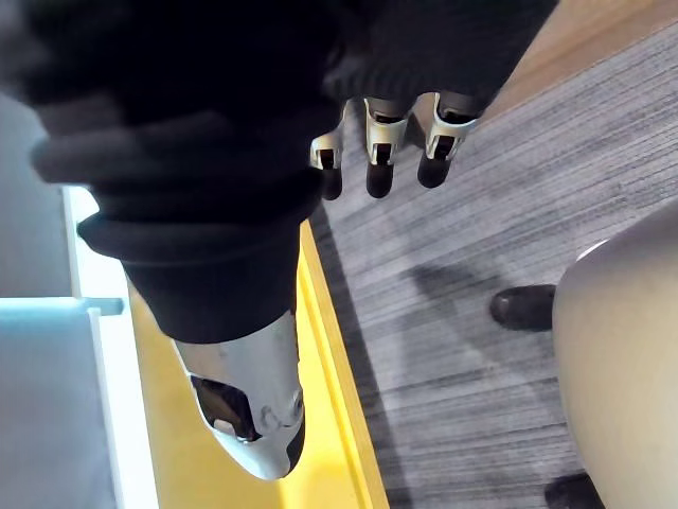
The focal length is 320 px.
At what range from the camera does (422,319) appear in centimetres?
61.8

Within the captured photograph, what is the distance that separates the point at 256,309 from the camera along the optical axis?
0.200ft

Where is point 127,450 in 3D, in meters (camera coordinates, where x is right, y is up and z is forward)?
(-0.549, -0.497, 0.870)

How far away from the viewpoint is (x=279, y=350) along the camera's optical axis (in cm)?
6.8

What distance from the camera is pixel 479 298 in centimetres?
57.5

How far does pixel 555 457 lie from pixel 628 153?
48.6cm

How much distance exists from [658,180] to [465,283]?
312mm

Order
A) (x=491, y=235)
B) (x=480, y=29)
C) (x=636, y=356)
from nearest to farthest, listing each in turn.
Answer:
(x=480, y=29)
(x=636, y=356)
(x=491, y=235)

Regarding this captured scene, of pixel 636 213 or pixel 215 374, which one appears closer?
pixel 215 374

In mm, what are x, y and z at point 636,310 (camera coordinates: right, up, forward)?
(120, -17, 125)

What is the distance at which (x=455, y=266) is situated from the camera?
0.599 meters

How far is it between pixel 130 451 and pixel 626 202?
1223 millimetres

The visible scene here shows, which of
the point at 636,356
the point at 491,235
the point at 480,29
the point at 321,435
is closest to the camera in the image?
the point at 480,29

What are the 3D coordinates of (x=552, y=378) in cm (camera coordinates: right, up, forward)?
(35.4, -17.8, 51.5)

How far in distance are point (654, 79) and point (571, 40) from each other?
179 mm

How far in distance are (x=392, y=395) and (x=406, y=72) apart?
2.096 ft

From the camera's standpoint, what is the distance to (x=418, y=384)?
1.991ft

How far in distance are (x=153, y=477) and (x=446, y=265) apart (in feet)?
2.287

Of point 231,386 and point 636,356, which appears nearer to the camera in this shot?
point 231,386

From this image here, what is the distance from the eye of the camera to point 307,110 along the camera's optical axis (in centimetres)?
5.5

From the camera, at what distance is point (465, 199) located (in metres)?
0.602

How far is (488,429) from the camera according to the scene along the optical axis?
1.792ft

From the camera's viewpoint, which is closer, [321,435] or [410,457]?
[321,435]
